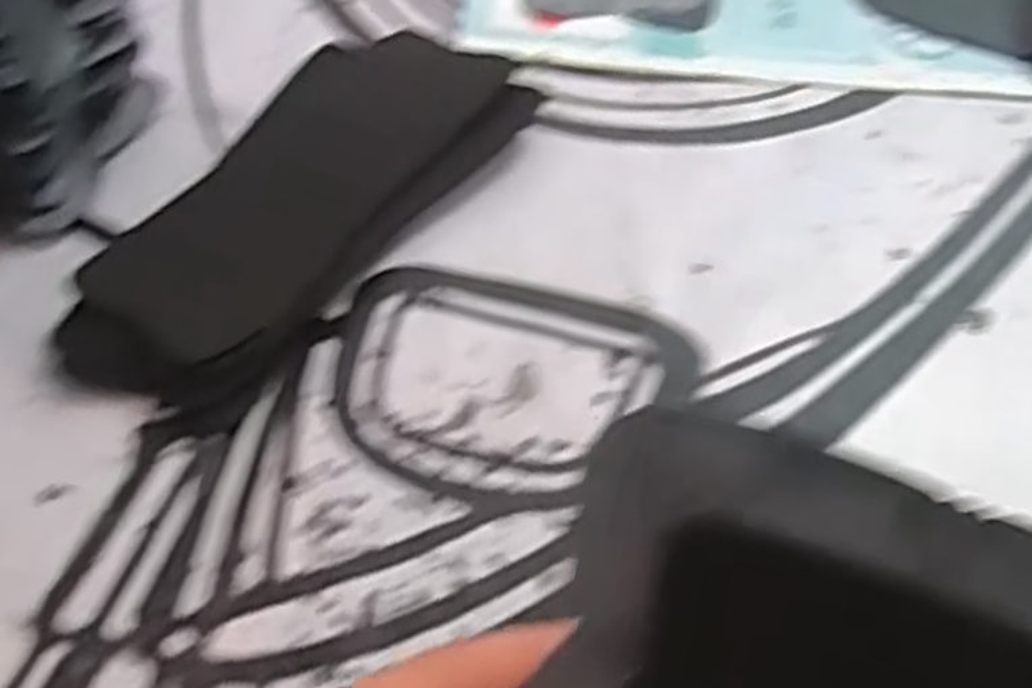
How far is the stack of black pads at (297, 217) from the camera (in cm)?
40.1
